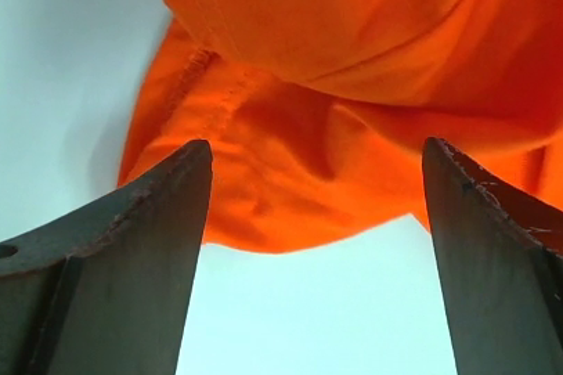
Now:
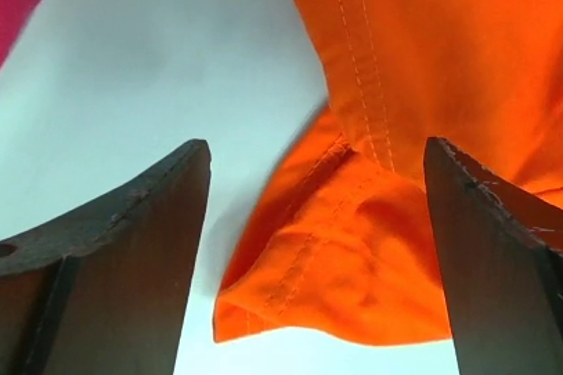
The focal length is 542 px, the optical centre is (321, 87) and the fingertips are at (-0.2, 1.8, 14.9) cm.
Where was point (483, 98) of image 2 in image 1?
out of view
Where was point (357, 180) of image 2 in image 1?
[226, 86]
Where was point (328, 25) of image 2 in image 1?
out of view
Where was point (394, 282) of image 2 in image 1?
[282, 184]
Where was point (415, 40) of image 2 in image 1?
out of view
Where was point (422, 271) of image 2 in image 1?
[304, 167]
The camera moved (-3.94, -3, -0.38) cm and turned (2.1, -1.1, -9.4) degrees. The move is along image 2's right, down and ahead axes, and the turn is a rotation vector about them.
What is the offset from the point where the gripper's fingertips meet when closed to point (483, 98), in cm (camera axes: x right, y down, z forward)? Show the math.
Same point in image 1: out of view, so can't triangulate
Depth by eye ≈ 14.7 cm
Right of the camera = (x - centre x) × depth / focal length = (483 - 321) × 14.7 / 542 = 4.4 cm
Down from the camera = (y - centre y) × depth / focal length = (98 - 87) × 14.7 / 542 = 0.3 cm
Offset = (right, down, depth) - fingertips = (4.4, 0.3, 14.7) - (-0.2, 1.8, 14.9) = (4.6, -1.5, -0.2) cm
Between the fingers? maybe
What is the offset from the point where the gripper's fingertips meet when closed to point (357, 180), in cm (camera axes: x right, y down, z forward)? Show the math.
Same point in image 1: (226, 86)
Lens distortion: small
With the camera's turn undone = (226, 86) rotated by (-2.1, 1.1, 9.4) degrees = (236, 91)
Shift in x = 236 - 357 = -121 px
Pixels from centre = 236 - 321 = -85 px
Depth = (focal length × move right - pixels from centre × move ahead) / shift = (542 × (-3.94) - (-85) × (-0.38)) / (-121) = (-2135.48 - 32.3) / (-121) = -2167.78 / (-121) = 17.9 cm
Right of the camera = (x - centre x) × depth / focal length = (357 - 321) × 17.9 / 542 = 1.2 cm
Down from the camera = (y - centre y) × depth / focal length = (180 - 87) × 17.9 / 542 = 3.1 cm
Offset = (right, down, depth) - fingertips = (1.2, 3.1, 17.9) - (-0.2, 1.8, 14.9) = (1.4, 1.3, 3.0) cm
Between the fingers? no
